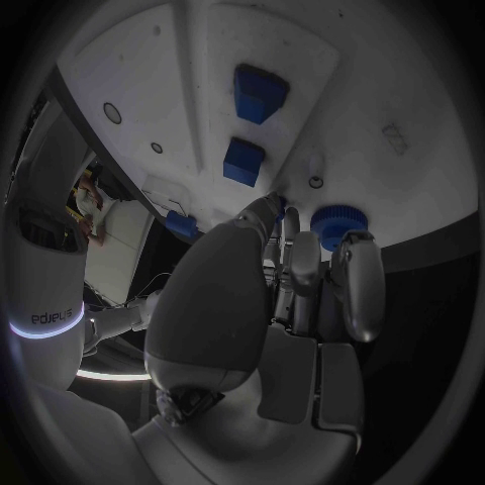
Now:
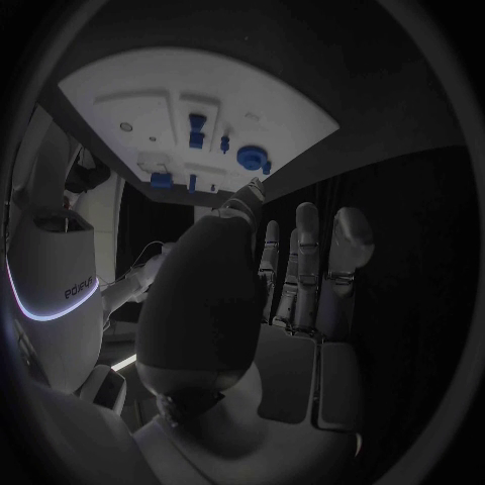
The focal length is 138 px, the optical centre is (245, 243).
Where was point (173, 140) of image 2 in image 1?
[192, 159]
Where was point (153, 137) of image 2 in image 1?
[157, 146]
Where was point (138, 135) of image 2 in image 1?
[134, 138]
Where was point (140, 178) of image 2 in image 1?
[159, 211]
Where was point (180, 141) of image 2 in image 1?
[208, 167]
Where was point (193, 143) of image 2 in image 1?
[231, 168]
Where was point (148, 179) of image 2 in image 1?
[165, 215]
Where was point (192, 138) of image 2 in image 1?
[231, 155]
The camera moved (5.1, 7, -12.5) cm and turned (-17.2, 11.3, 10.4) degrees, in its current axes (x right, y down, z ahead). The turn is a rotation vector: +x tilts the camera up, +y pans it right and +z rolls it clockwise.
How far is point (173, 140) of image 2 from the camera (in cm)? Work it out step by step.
Same point in image 1: (192, 159)
Lens distortion: too large to triangulate
Depth ≈ 20.1 cm
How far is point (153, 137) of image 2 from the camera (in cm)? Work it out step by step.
Same point in image 1: (157, 146)
Lens distortion: too large to triangulate
Depth ≈ 18.3 cm
